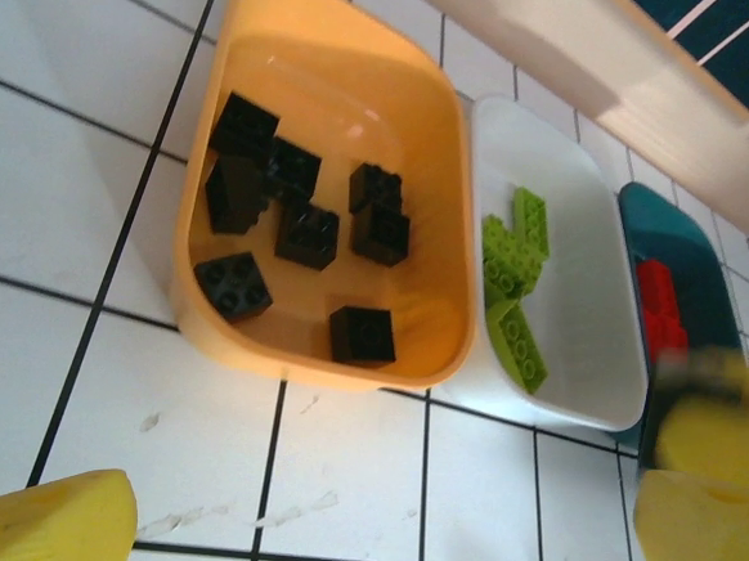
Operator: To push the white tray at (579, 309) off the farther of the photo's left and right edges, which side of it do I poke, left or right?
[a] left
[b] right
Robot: b
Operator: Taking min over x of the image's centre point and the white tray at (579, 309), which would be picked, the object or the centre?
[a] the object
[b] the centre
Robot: b
